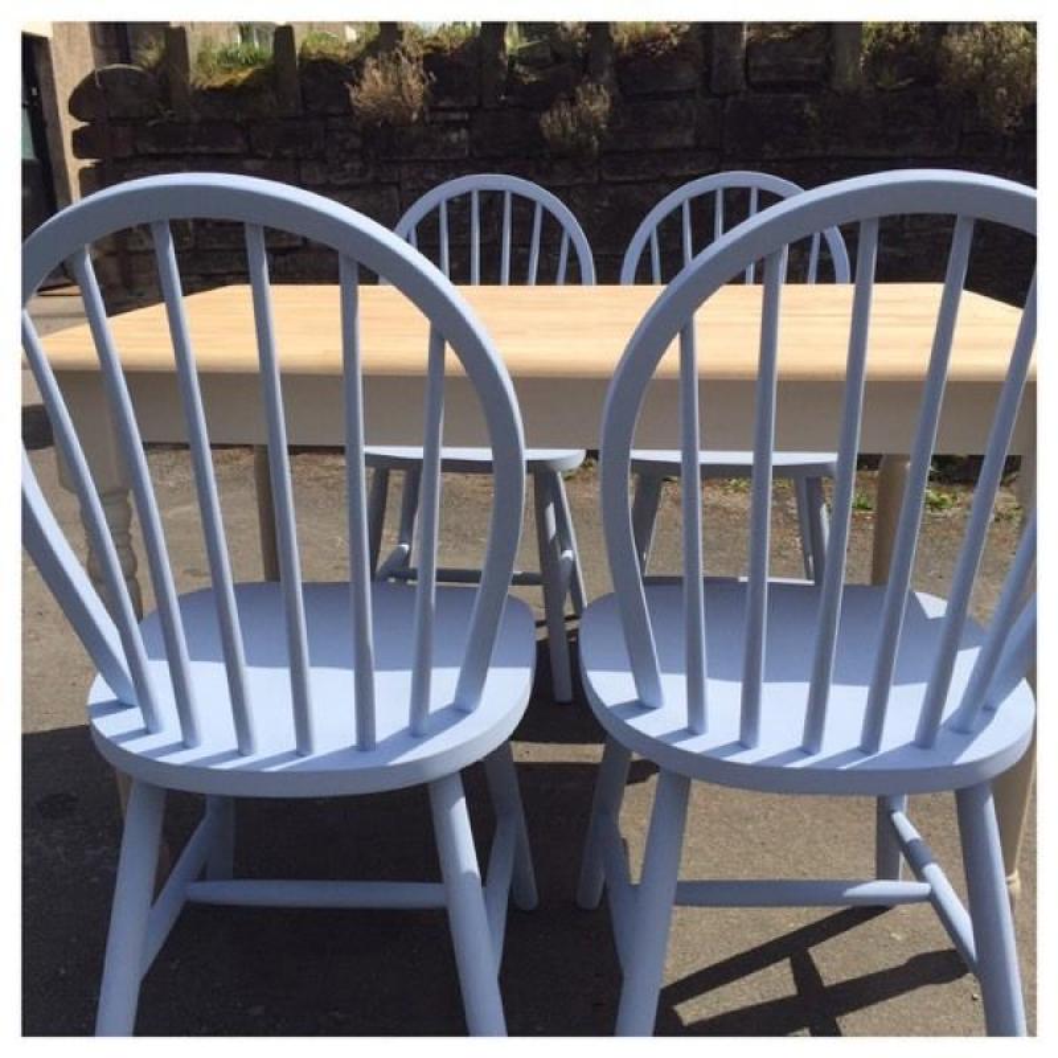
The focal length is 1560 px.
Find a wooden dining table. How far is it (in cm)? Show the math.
Pixel: (560, 386)
Edge pixels: (52, 363), (1028, 410)
Apparent size = √((1028 − 52)² + (410 − 363)²) = 977 px
True size ≈ 123.3 cm
Distance = focal length × true size / apparent size = 1560 × 123.3 / 977 = 196.9 cm
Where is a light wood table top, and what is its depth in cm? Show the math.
Pixel: (566, 329)
Edge pixels: (44, 343), (1016, 323)
Apparent size = √((1016 − 44)² + (343 − 323)²) = 972 px
True size ≈ 130.8 cm
Distance = focal length × true size / apparent size = 1560 × 130.8 / 972 = 209.9 cm
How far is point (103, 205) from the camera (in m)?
1.60
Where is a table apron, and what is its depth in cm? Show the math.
Pixel: (562, 411)
Edge pixels: (73, 405), (1032, 418)
Apparent size = √((1032 − 73)² + (418 − 405)²) = 959 px
True size ≈ 119.0 cm
Distance = focal length × true size / apparent size = 1560 × 119.0 / 959 = 193.6 cm
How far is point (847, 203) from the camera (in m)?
1.57
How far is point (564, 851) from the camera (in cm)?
245.7
